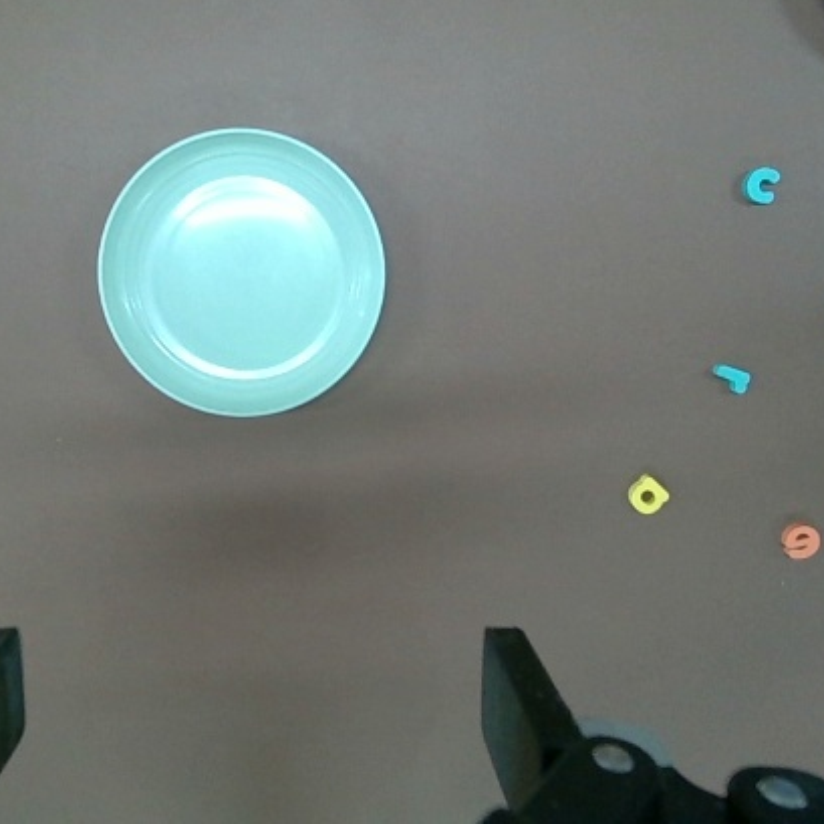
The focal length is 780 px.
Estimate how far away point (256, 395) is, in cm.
55.9
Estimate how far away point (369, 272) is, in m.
0.542
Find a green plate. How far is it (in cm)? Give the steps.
Location: (242, 272)
Opposite edges: (241, 129), (241, 418)
Apparent size = 418 - 129 = 289 px
True size ~ 19.9 cm
Depth = focal length * true size / apparent size = 780 * 19.9 / 289 = 53.7 cm
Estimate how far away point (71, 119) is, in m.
0.545
